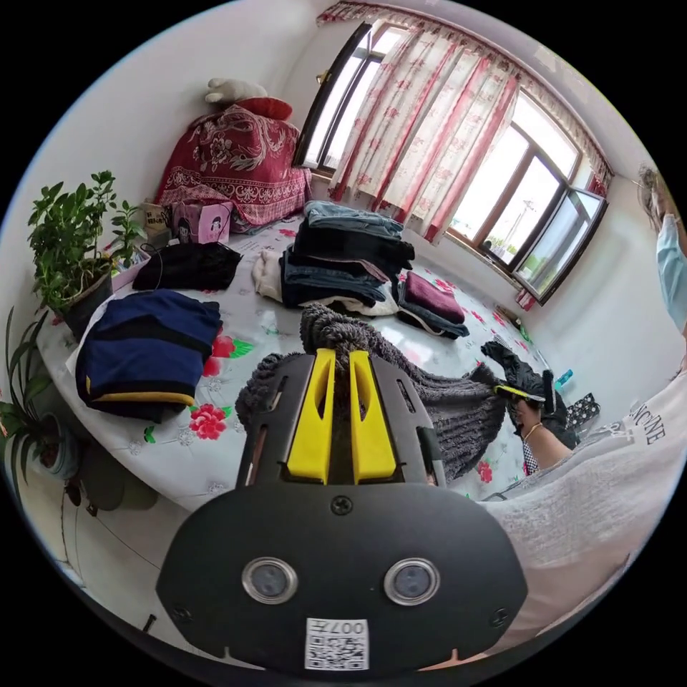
What depth would a depth sensor at the camera report for pixel (310, 265) in cm?
Answer:
63.6
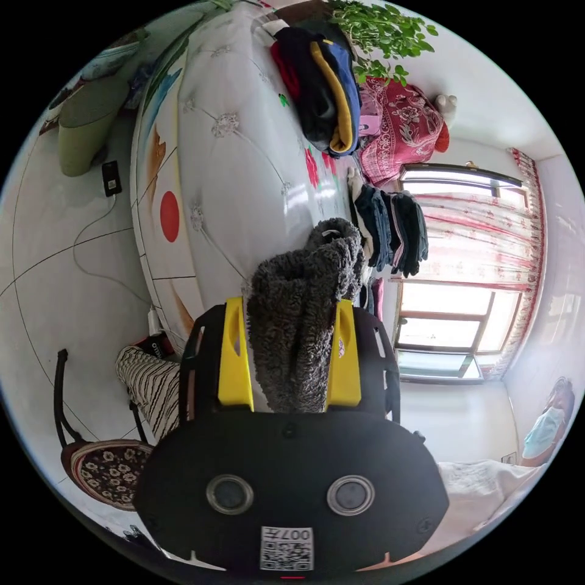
What depth would a depth sensor at the camera report for pixel (294, 170) in cm?
Answer:
20.8
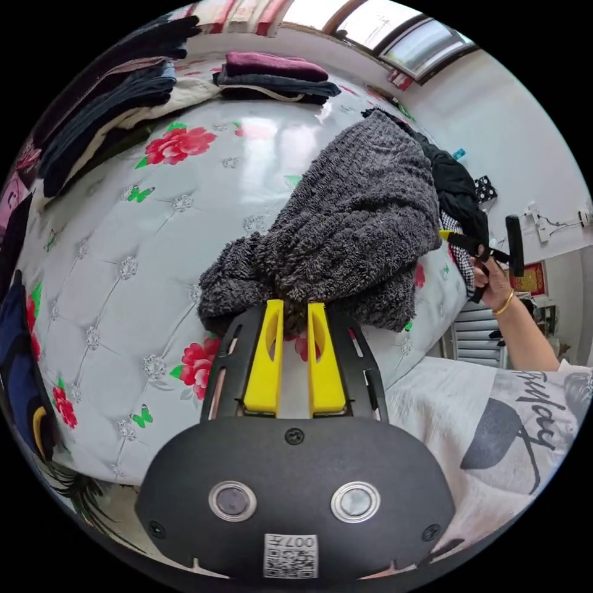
What depth would a depth sensor at the camera report for pixel (170, 256) in cm?
Answer:
22.1
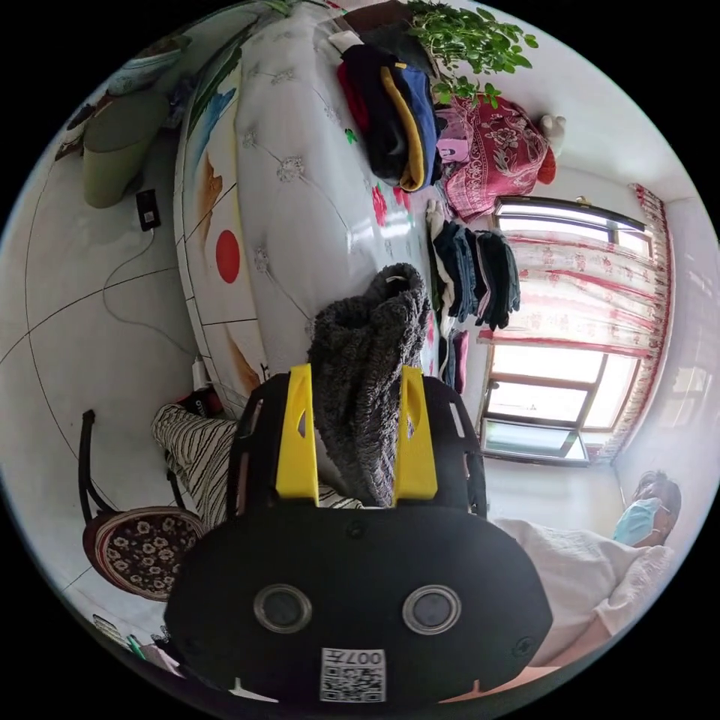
What depth would a depth sensor at the camera report for pixel (308, 205) in cm?
Answer:
20.5
